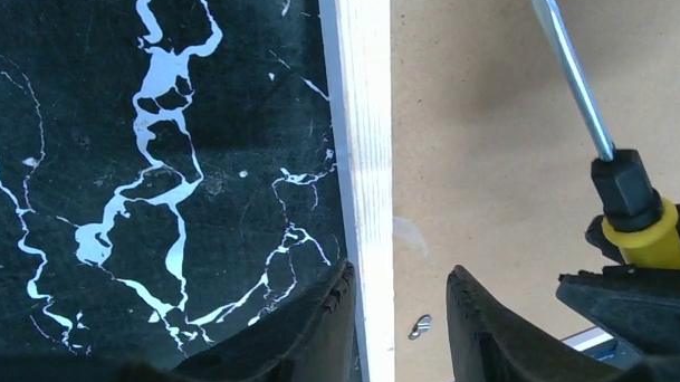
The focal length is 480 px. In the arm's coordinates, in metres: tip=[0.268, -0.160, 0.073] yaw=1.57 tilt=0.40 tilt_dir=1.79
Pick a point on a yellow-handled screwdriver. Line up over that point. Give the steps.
Yellow-handled screwdriver: at (640, 215)
Spot straight below the gripper: (357, 188)
Gap right in the picture ≈ 0.054 m
Gap up in the picture ≈ 0.032 m (measured parallel to the ground, though from here the point appears below the landing spot)
Picture right, in the arm's axes = (cos(yaw), sin(yaw)) = (cos(1.57), sin(1.57)) = (0.001, 1.000)
Picture up, in the arm's axes = (-sin(yaw), cos(yaw)) = (-1.000, 0.001)
Move = gap right × picture right + gap up × picture up = 0.054 × (0.001, 1.000) + 0.032 × (-1.000, 0.001) = (-0.032, 0.054) m
Goal = tip + move = (0.268, -0.160) + (-0.032, 0.054) = (0.236, -0.106) m
Length of the move = √((-0.032)² + 0.054²) = 0.063 m
Lined up already (within 0.02 m)? 0.063 ≥ 0.02, so no
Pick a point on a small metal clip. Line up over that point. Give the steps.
Small metal clip: at (423, 324)
Spot straight below the gripper: (357, 188)
Gap right in the picture ≈ 0.032 m
Gap up in the picture ≈ -0.120 m
Picture right, in the arm's axes = (cos(yaw), sin(yaw)) = (cos(1.57), sin(1.57)) = (0.001, 1.000)
Picture up, in the arm's axes = (-sin(yaw), cos(yaw)) = (-1.000, 0.001)
Move = gap right × picture right + gap up × picture up = 0.032 × (0.001, 1.000) + (-0.120) × (-1.000, 0.001) = (0.120, 0.032) m
Goal = tip + move = (0.268, -0.160) + (0.120, 0.032) = (0.388, -0.128) m
Length of the move = √(0.120² + 0.032²) = 0.124 m
Lined up already (within 0.02 m)? 0.124 ≥ 0.02, so no
